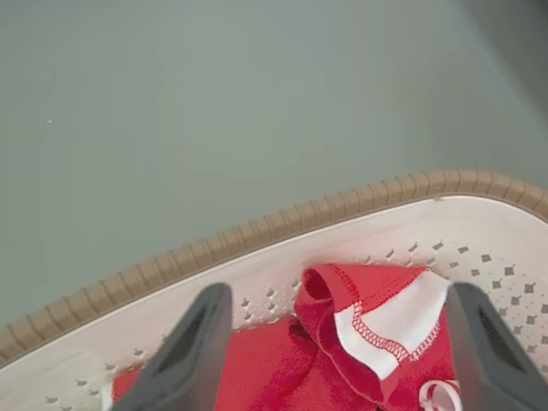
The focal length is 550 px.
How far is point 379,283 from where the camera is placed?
24.8cm

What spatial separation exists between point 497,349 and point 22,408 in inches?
7.82

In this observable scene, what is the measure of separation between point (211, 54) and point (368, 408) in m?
0.302

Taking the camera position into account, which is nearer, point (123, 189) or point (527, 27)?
point (123, 189)

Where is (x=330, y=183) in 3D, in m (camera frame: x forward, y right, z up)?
(0.395, 0.043, 0.016)

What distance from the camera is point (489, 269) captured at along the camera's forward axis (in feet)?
0.866

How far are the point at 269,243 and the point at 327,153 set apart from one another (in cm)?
19.2

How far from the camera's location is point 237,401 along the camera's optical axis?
24.4 centimetres

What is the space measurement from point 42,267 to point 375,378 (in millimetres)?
232

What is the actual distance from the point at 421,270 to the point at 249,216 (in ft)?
0.495

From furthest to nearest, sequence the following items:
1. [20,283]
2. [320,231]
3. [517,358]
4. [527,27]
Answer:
[527,27], [20,283], [320,231], [517,358]

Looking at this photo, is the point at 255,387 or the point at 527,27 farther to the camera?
the point at 527,27

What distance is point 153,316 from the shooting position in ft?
0.747

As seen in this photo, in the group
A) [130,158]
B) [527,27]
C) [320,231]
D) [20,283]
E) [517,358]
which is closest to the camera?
[517,358]

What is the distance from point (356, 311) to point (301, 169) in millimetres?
178

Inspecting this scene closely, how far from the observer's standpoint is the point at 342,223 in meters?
0.237

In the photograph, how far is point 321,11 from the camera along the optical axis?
470mm

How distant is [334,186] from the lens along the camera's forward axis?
394mm

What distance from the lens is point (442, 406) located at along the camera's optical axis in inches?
9.52

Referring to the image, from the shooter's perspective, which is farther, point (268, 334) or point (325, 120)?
point (325, 120)

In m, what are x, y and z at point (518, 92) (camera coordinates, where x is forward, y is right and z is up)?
(0.442, 0.204, 0.095)

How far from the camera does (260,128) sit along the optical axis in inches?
16.26

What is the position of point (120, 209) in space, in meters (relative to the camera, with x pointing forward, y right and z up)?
(0.377, -0.101, -0.003)
